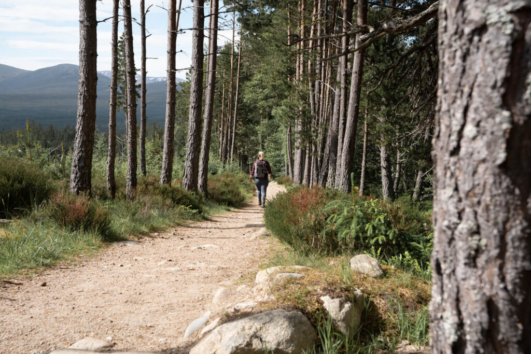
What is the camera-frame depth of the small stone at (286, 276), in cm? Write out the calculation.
Edge pixels: (272, 281), (304, 275)
Actual size across the line of sight ~ 35.1 cm
Size in pixels = sqrt((304 - 272)**2 + (281 - 275)**2) = 33 px
Focal length ~ 370 px
Depth = focal length * actual size / size in pixels = 370 * 35.1 / 33 = 393.5 cm
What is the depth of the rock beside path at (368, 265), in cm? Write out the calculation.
Edge pixels: (349, 260), (382, 271)
Actual size across the line of sight ~ 40.2 cm
Size in pixels = sqrt((382 - 349)**2 + (271 - 260)**2) = 35 px
Depth = focal length * actual size / size in pixels = 370 * 40.2 / 35 = 425.0 cm
